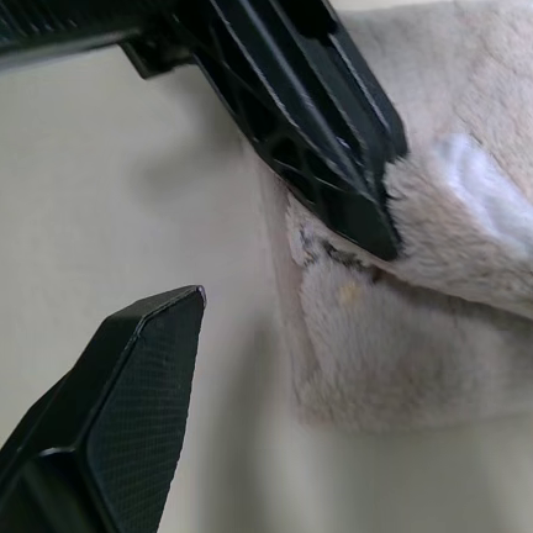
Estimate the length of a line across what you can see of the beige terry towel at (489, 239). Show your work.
Real size ≈ 12.6 cm
Opposite edges: (453, 2), (516, 409)
Size in pixels = sqrt((516 - 453)^2 + (409 - 2)^2) = 412 px
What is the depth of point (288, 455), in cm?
12.7
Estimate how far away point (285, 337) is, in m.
0.141
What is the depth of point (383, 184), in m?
0.109
